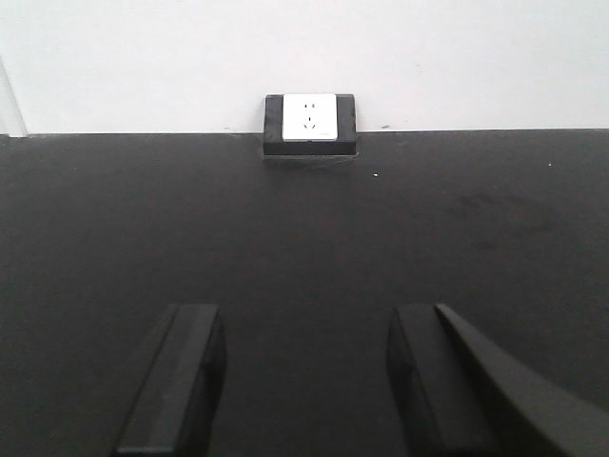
Q: Does the surface at x=42, y=383 lie farther from the camera than the surface at x=496, y=298?
A: no
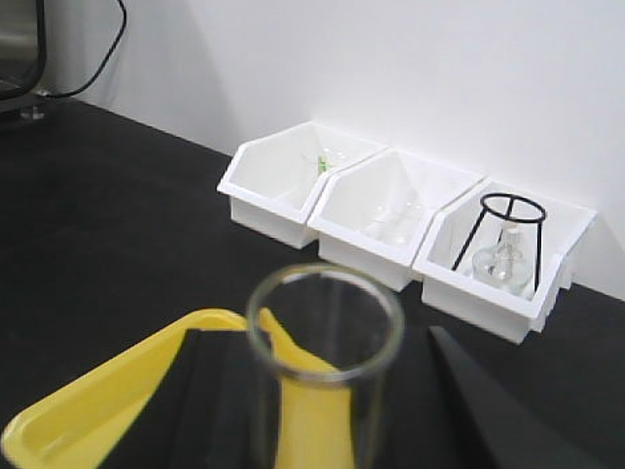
Q: Does the surface at x=423, y=265 lie farther from the camera than the surface at x=410, y=177?
A: no
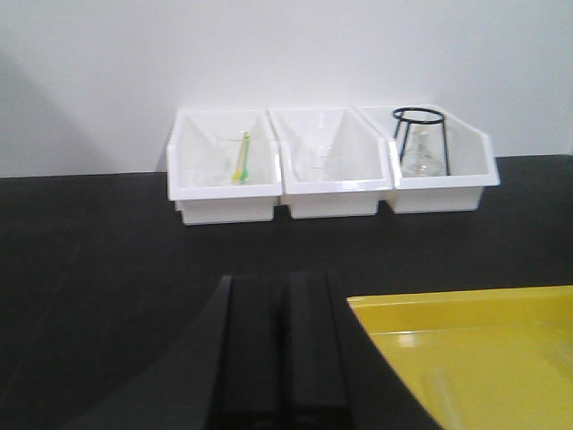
Q: Does the surface at x=413, y=124 lie farther from the camera than the surface at x=218, y=297?
A: yes
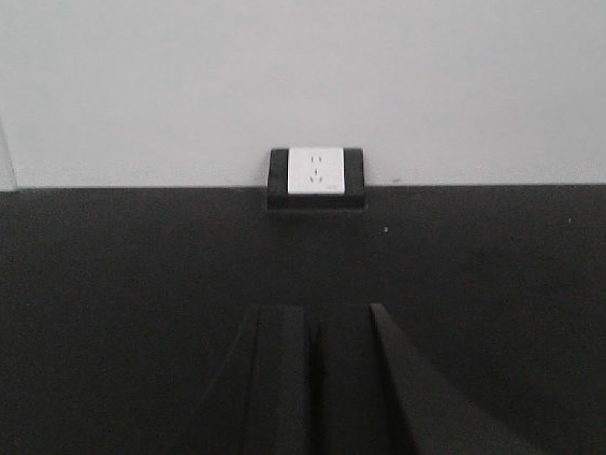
Q: Does the surface at x=384, y=327 lie farther from the camera than the surface at x=450, y=350?
A: no
